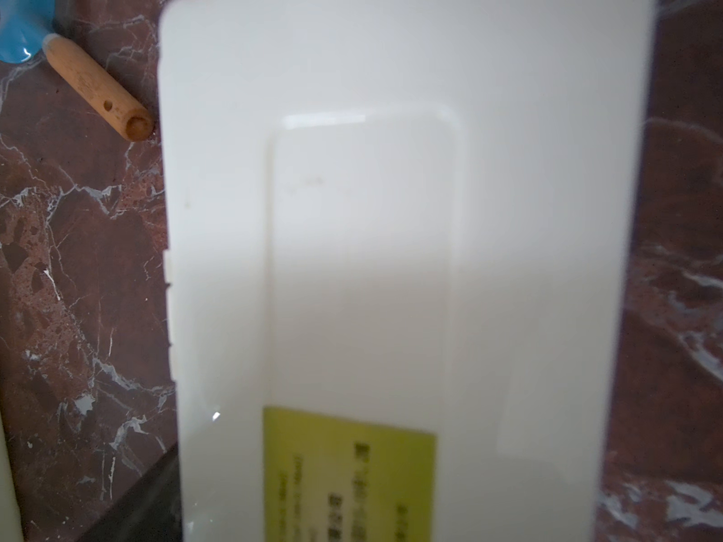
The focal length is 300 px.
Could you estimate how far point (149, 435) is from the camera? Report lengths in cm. 19.9 centimeters or so.
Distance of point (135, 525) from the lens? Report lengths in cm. 4.9 centimeters.
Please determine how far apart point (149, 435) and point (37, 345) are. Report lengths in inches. Close to 5.0 inches.
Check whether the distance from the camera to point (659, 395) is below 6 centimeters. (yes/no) No.
